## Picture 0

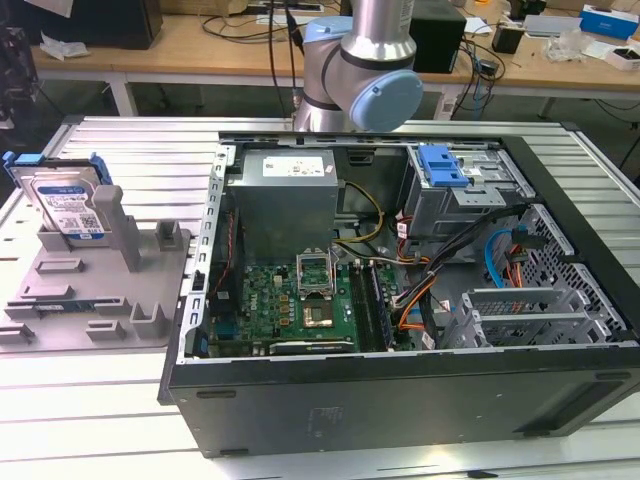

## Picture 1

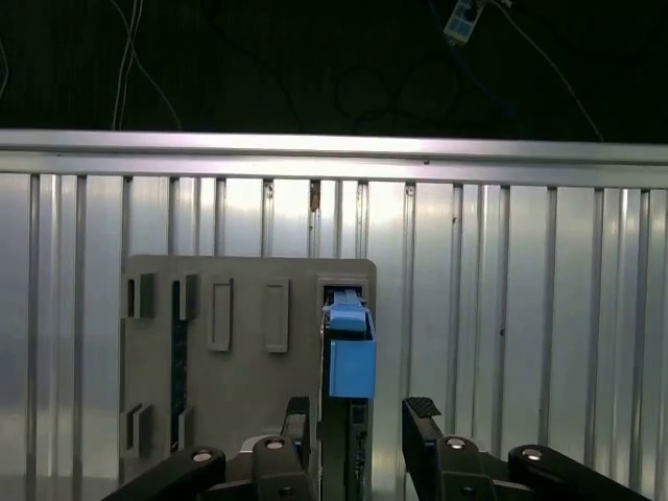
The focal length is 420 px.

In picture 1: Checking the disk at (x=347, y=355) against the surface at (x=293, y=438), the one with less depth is the surface at (x=293, y=438).
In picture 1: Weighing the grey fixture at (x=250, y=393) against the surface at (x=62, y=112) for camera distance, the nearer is the grey fixture at (x=250, y=393).
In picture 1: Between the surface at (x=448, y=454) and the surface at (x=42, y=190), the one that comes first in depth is the surface at (x=448, y=454).
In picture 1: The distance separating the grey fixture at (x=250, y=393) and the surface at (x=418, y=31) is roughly 116.6 centimetres.
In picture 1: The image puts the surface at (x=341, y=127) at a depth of 118.9 centimetres.
